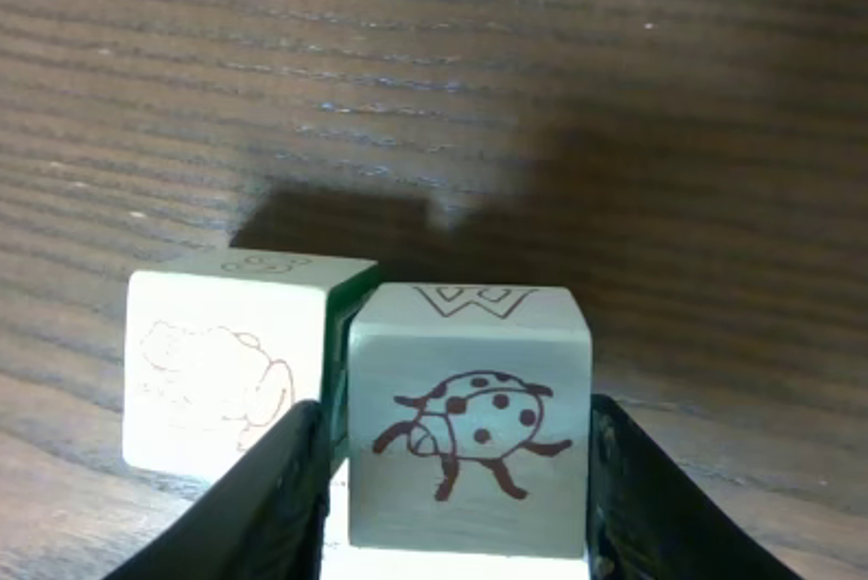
Suppose a calibration error shifted a marker from the faint-drawing cube at pixel <224, 366> to the small cream-white wooden ladybird cube at pixel <466, 406>. In which direction is the shift, right or left? Right.
Imagine showing someone this image flipped left-to-right; which object would they see farther right, the faint-drawing cube at pixel <224, 366> or the small cream-white wooden ladybird cube at pixel <466, 406>? The faint-drawing cube.
